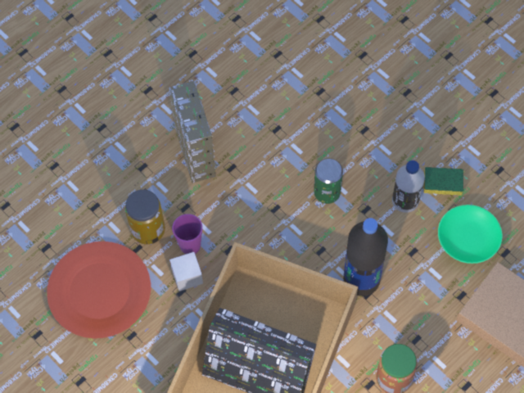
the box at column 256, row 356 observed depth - 2.72 meters.
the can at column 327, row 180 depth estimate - 2.92 meters.
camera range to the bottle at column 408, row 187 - 2.90 meters.
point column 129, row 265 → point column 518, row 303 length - 0.91 meters.
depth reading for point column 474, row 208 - 2.99 meters.
